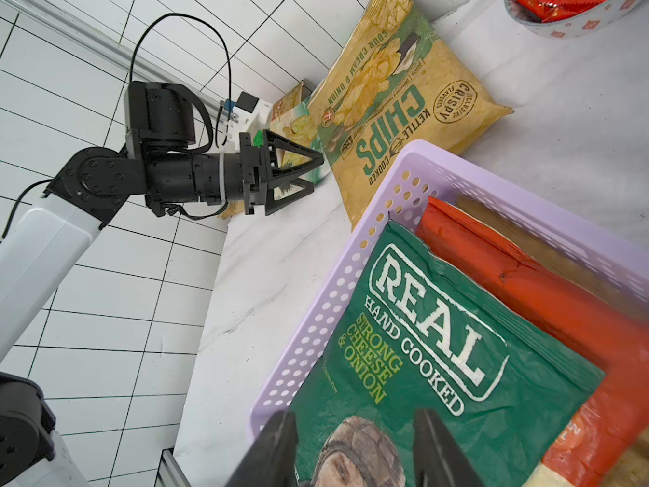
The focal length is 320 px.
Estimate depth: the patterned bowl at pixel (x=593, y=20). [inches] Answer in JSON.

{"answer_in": 8.7}

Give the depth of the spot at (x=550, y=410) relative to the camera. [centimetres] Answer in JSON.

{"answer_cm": 17.3}

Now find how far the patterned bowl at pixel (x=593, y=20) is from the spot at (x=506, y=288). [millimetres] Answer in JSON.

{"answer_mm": 199}

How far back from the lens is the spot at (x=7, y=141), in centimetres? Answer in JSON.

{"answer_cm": 61.6}

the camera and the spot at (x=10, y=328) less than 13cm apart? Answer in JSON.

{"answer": false}

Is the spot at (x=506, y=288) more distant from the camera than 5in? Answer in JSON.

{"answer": true}

